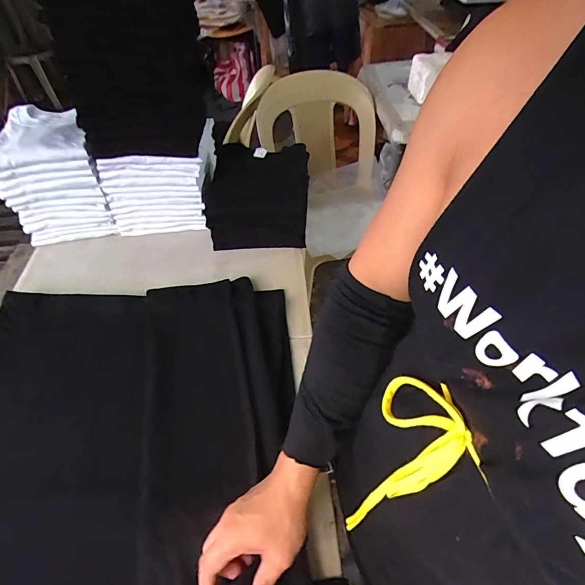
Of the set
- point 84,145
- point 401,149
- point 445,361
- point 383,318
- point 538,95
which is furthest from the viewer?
point 401,149

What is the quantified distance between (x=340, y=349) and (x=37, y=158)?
2.359ft

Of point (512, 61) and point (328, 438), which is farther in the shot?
point (328, 438)

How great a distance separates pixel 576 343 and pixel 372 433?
0.777ft

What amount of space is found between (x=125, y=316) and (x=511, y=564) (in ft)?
2.154

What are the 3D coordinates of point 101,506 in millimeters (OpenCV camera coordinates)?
(-248, 278, 481)

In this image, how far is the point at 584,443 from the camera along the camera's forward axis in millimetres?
163

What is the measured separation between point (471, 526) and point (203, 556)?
0.902 ft

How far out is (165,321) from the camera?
0.689 metres

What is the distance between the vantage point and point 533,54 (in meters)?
0.196

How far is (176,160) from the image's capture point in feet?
2.469

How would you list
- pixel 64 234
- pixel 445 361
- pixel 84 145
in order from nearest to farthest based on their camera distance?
pixel 445 361
pixel 84 145
pixel 64 234

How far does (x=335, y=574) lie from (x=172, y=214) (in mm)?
736

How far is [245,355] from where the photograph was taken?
68.8cm

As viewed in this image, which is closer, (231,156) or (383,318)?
(383,318)

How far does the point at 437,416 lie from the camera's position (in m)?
0.261

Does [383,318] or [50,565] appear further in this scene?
[50,565]

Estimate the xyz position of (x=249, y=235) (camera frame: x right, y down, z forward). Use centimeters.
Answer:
(-9.2, -12.3, 79.5)

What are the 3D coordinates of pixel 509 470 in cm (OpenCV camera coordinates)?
(11.7, 9.6, 19.9)

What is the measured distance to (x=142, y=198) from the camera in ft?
2.692

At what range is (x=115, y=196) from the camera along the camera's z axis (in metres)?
0.807

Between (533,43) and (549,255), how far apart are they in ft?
0.387

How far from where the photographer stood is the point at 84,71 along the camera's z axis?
0.637m
